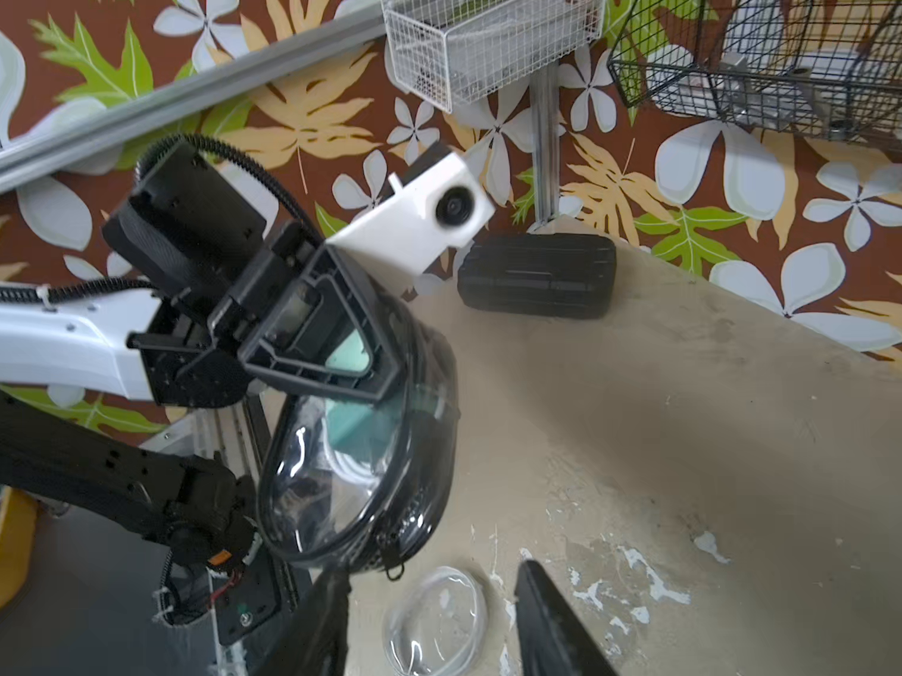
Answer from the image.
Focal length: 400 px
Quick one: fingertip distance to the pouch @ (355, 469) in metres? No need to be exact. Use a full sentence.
From the fingertips, the distance to the pouch @ (355, 469) comes to 0.06m.
